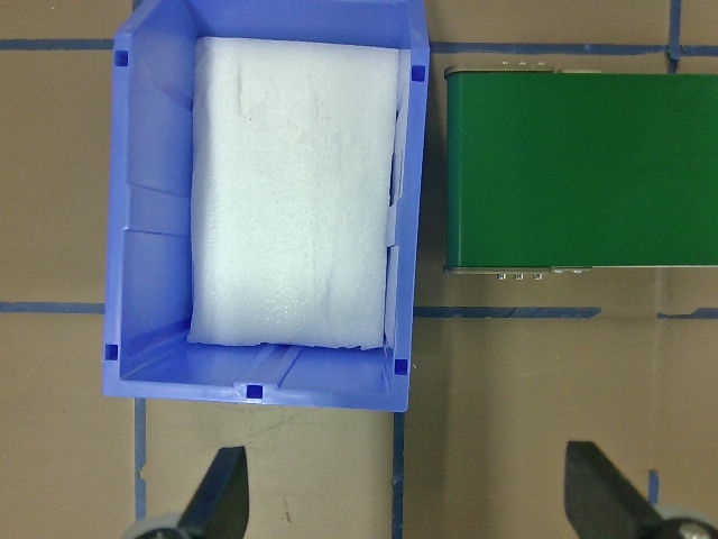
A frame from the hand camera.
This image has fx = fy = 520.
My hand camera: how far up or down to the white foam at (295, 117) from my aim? 15.5 cm up.
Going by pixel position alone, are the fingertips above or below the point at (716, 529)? Above.
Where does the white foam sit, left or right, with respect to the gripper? Left.
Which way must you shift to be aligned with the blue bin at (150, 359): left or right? Left.
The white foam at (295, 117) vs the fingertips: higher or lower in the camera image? Higher.
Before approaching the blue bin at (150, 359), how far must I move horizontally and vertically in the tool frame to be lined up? 16.8 cm left; 3.2 cm down.
